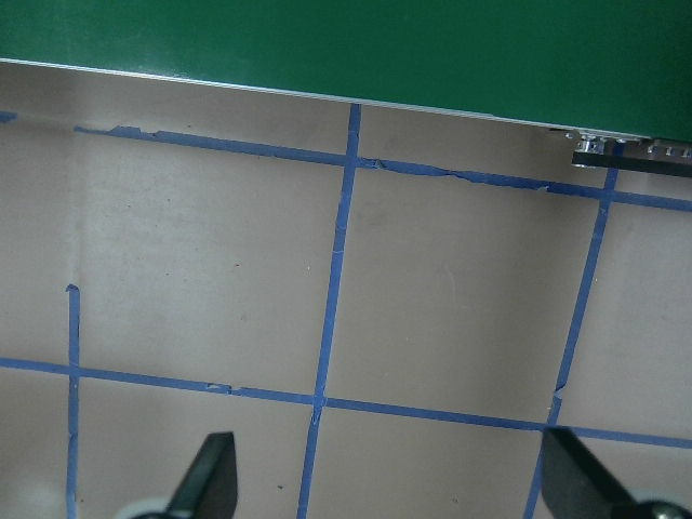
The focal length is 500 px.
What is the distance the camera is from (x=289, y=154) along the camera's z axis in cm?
44.7

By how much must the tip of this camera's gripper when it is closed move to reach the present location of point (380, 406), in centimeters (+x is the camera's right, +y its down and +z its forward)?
(1.7, 8.9, 34.0)

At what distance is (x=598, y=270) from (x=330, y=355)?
0.876ft

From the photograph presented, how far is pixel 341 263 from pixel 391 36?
20.2 cm

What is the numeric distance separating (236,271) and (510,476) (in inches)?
13.75

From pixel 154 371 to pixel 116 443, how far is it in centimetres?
9.3

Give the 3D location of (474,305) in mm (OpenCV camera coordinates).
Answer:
(116, 47, 477)

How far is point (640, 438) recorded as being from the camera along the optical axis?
1.660 ft

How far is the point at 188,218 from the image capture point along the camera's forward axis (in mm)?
461

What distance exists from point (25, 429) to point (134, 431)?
113mm

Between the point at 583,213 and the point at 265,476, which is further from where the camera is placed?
the point at 265,476

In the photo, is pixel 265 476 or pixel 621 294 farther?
pixel 265 476

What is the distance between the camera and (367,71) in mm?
364

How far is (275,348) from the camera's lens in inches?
19.19

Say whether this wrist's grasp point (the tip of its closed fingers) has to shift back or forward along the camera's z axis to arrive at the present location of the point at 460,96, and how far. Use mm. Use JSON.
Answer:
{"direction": "forward", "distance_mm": 206}

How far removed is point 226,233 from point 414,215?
175mm

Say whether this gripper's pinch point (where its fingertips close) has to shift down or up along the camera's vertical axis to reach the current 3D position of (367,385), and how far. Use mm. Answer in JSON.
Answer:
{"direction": "down", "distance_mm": 68}

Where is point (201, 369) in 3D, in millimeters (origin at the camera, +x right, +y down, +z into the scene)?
(-148, 111, 493)

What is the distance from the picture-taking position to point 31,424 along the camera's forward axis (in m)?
0.507

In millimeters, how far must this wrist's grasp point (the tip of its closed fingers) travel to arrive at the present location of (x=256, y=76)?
291

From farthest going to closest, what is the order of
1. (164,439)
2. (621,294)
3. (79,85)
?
1. (164,439)
2. (621,294)
3. (79,85)

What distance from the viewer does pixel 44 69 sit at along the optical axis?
43.3 cm

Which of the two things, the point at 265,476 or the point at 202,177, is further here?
the point at 265,476

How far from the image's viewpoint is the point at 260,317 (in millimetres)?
481

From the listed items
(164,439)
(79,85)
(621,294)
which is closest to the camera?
(79,85)

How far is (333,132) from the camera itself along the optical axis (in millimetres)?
443

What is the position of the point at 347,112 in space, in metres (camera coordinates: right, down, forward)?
(-0.004, -0.126, 0.439)
